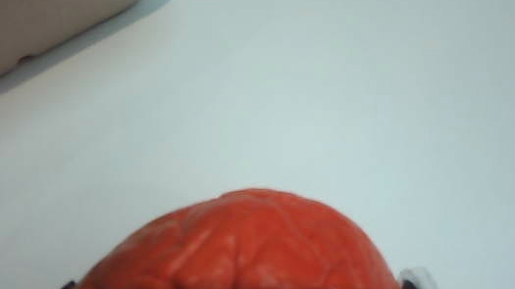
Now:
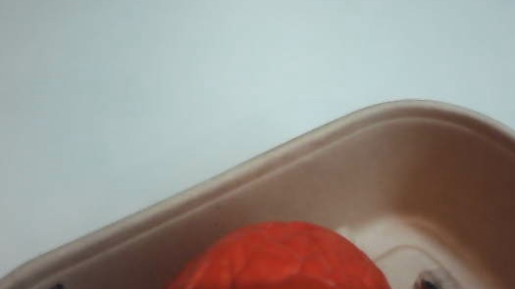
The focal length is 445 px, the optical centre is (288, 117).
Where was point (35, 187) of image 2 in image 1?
out of view
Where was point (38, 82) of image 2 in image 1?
out of view
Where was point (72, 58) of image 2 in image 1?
out of view
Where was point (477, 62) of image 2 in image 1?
out of view
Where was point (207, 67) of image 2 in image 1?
out of view
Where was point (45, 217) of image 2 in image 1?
out of view
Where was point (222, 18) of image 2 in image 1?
out of view
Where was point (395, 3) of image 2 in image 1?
out of view
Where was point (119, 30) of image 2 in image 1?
out of view
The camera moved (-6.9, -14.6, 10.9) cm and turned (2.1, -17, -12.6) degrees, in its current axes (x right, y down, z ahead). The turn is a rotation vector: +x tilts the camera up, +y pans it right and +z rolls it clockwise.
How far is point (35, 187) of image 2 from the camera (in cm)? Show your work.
Same point in image 1: out of view, so can't triangulate
Depth: about 21.0 cm
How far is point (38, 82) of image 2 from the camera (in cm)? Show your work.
Same point in image 1: out of view, so can't triangulate
Depth: about 26.0 cm
